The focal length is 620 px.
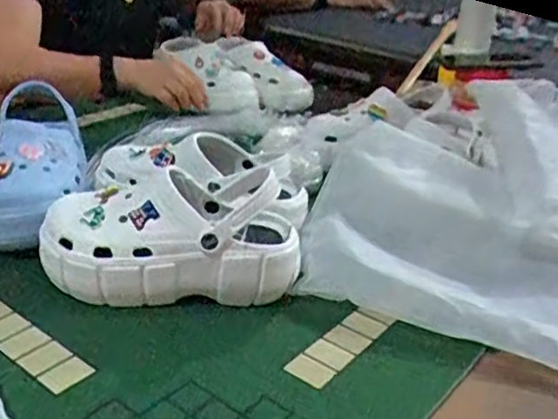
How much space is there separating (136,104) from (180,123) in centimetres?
11.9

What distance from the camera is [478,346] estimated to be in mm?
599

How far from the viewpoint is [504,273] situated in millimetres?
714

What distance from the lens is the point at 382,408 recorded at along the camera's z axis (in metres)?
0.536

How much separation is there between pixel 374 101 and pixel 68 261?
0.570m

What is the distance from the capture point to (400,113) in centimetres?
97.1

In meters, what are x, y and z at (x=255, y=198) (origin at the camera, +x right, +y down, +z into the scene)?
(-0.025, -0.011, 0.639)

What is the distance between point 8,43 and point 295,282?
2.666ft

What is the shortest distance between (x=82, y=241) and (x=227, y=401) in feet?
0.707

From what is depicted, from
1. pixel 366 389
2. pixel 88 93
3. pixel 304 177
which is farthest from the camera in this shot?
pixel 88 93

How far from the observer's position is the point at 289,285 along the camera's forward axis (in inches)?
25.06

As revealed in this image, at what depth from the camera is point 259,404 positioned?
509mm

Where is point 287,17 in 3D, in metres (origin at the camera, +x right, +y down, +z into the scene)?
(0.027, -0.586, 1.892)

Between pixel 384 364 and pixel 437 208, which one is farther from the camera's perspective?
pixel 437 208

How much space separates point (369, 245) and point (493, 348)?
167mm

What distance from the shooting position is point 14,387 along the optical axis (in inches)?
19.80

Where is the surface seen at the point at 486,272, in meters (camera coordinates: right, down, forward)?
(0.237, 0.072, 0.712)

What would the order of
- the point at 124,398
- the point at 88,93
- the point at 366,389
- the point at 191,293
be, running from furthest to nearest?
the point at 88,93 → the point at 191,293 → the point at 366,389 → the point at 124,398

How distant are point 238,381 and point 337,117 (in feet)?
1.943

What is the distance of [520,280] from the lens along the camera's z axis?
701 mm

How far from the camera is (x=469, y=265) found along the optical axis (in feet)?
2.361

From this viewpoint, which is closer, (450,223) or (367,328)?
(367,328)

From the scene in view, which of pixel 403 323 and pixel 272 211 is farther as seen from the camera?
pixel 272 211
